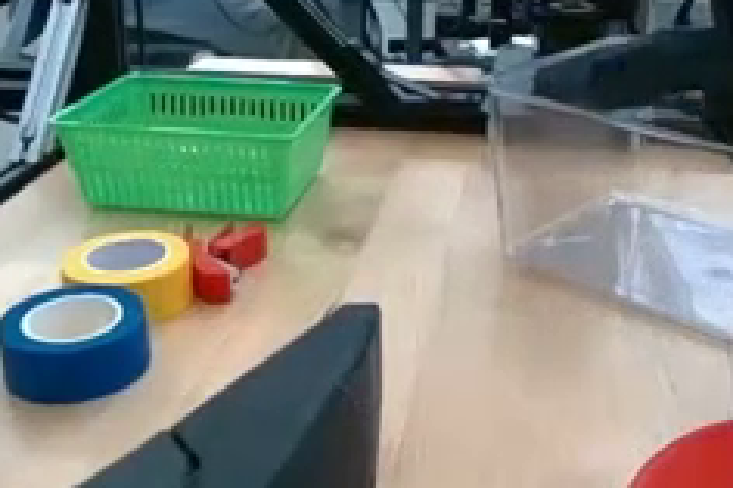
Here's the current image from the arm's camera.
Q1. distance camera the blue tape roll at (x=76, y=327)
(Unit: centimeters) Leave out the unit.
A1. 43.7

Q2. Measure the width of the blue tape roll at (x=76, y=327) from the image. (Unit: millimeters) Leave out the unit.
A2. 58

